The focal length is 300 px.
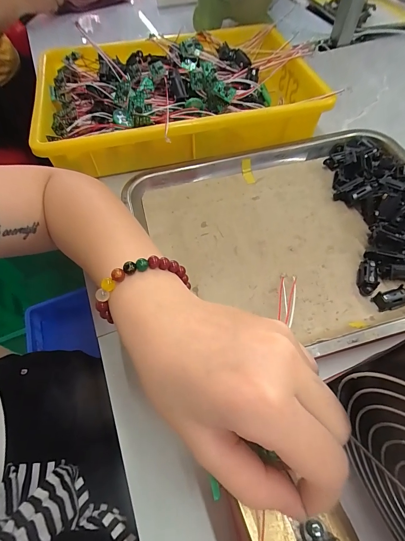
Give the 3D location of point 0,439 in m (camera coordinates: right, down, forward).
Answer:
(-0.215, 0.180, 0.317)

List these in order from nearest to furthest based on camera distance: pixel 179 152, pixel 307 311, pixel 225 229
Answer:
pixel 307 311 → pixel 225 229 → pixel 179 152

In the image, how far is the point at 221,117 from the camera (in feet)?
1.15

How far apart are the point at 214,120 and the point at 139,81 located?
0.429ft

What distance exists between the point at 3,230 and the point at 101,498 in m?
0.30

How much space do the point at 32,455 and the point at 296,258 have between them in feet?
1.18

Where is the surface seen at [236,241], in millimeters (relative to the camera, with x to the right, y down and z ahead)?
(37, -31, 320)

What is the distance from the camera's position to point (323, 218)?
0.34 m

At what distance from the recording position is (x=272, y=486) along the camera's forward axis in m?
0.13

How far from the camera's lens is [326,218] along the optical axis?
0.34 metres

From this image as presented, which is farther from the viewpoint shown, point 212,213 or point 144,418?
point 212,213

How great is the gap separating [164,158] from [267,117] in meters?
0.13

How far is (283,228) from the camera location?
1.090ft

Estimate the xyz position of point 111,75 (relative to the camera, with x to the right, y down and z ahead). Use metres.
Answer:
(-0.123, -0.264, 0.404)

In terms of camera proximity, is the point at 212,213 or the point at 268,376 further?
the point at 212,213

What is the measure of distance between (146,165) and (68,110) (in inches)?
5.14

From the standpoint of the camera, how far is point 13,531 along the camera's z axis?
0.23 m

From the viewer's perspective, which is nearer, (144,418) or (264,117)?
(144,418)

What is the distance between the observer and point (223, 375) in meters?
0.12

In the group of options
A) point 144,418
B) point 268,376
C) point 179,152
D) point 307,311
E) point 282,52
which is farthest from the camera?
point 282,52

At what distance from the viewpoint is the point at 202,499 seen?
214mm

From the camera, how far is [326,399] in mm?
126
